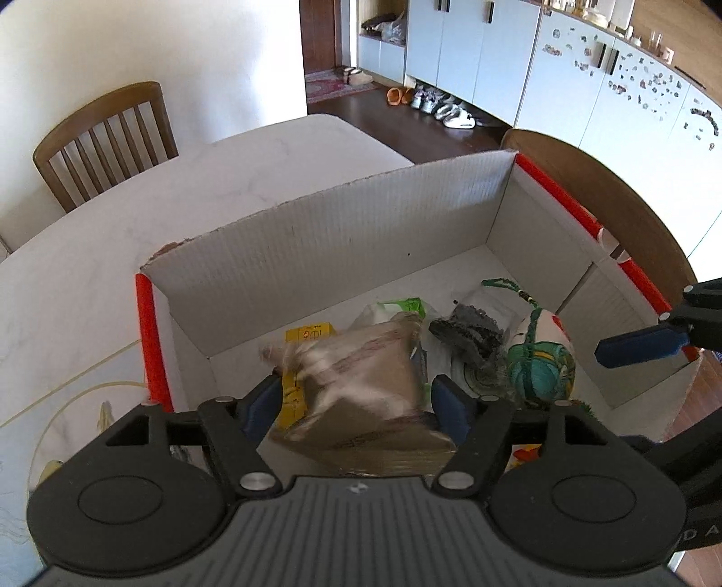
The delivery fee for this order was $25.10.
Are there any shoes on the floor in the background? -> Yes, there are several.
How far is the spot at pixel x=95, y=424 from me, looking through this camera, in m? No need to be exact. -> 0.21 m
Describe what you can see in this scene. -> An open cardboard box with red edging sits on a pale table, holding a crumpled brown package, a yellow item, something dark and crumpled, and a rounded green and white object. Black gripper parts with blue pads reach in from the bottom and right edges. Behind the table are a wooden chair, white cabinets and several shoes on the floor.
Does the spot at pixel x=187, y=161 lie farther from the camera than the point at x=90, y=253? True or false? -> true
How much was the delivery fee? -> $25.10
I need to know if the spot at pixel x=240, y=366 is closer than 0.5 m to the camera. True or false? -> true
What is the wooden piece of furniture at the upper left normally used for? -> Sitting on.
